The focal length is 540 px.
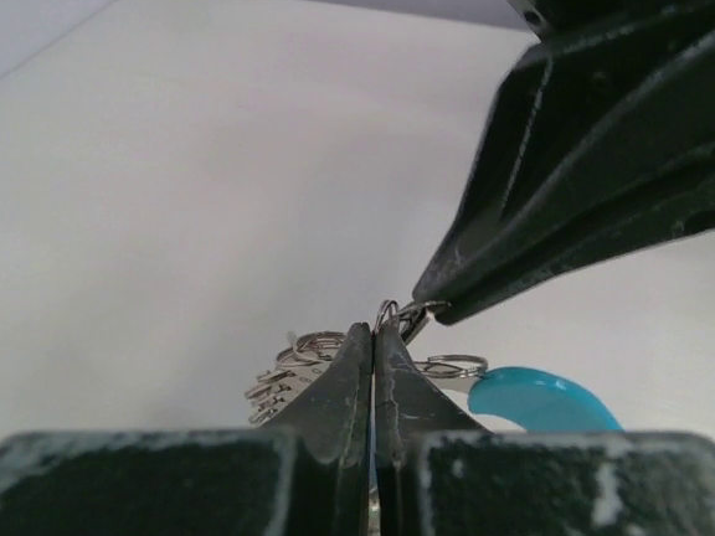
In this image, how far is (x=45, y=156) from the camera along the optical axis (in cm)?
48.7

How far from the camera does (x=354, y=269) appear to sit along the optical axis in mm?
390

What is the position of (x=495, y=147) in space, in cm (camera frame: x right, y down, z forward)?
(4.4, -3.8, 16.7)

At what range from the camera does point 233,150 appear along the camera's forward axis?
489 mm

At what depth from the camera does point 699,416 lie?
306 mm

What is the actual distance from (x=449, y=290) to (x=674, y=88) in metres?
0.076

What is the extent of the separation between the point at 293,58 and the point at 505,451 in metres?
0.618

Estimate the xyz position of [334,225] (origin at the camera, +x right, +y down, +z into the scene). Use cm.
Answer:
(-1.8, -3.3, 42.2)

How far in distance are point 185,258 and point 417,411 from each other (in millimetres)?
346

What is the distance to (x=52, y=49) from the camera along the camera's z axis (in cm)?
61.7

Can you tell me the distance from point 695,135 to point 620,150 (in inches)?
0.59

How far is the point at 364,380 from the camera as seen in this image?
102mm

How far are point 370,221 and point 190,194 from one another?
0.153 m

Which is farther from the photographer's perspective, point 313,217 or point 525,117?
point 313,217

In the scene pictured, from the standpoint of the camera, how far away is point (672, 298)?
36.4 centimetres

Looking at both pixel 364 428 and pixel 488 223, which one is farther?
pixel 488 223

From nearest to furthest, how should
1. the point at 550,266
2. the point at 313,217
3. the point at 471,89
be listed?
1. the point at 550,266
2. the point at 313,217
3. the point at 471,89

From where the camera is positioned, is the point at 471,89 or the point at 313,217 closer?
the point at 313,217

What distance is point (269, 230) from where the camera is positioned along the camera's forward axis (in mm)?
420

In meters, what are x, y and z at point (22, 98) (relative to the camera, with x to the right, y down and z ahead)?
(-0.335, -0.170, 0.551)

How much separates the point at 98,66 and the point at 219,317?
38.6 cm

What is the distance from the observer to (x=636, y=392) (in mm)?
318

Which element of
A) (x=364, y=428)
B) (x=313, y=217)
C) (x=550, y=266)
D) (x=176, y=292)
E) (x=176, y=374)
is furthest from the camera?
(x=313, y=217)
